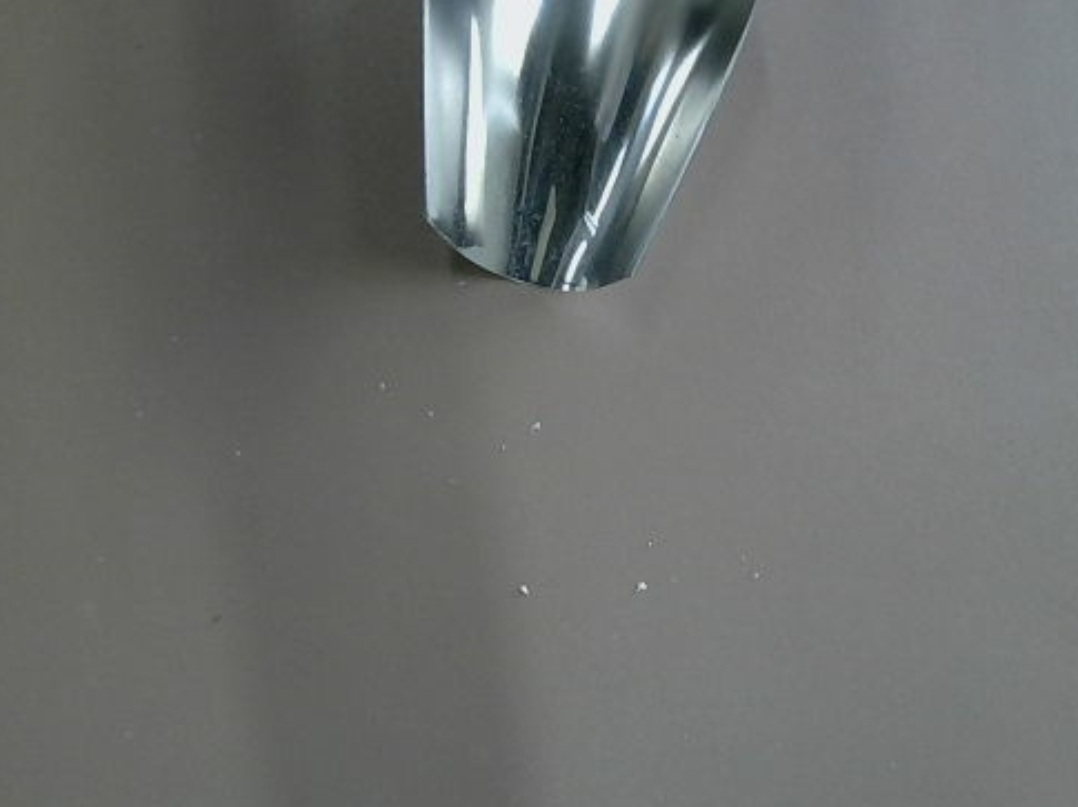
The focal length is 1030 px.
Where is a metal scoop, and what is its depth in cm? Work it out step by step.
Position in the image: (585, 63)
Edges: (423, 55), (736, 55)
Size in the image = 736 − 423 = 313 px
True size ≈ 9.2 cm
Distance from the camera = focal length × true size / size in the image = 1030 × 9.2 / 313 = 30.3 cm
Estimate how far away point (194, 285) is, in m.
0.345
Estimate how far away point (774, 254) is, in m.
0.336
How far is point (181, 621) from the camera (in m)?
0.352
